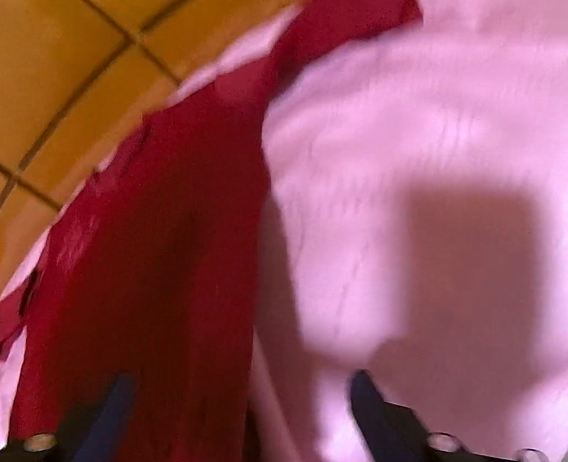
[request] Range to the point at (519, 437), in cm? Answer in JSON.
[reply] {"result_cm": 8.8}
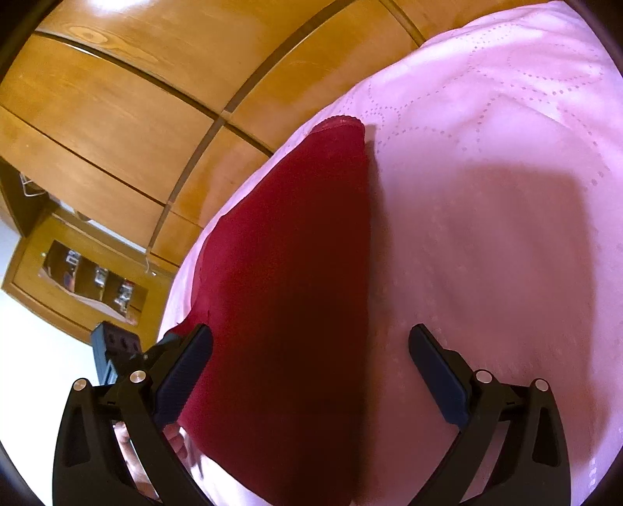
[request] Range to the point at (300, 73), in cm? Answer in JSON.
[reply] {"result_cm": 32.5}
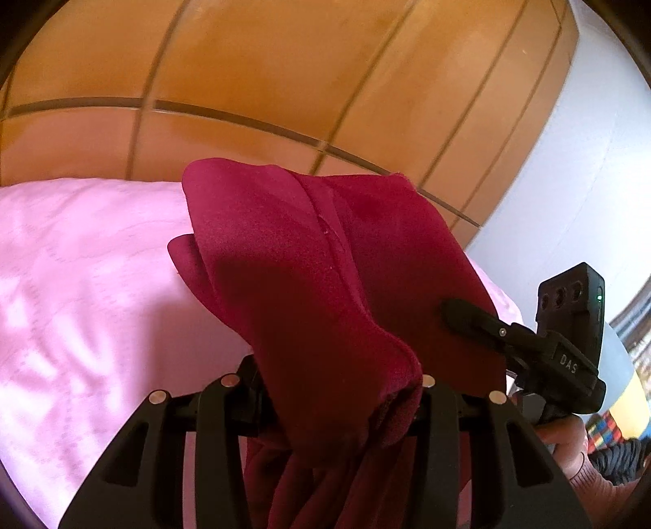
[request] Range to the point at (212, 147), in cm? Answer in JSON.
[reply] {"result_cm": 40.7}
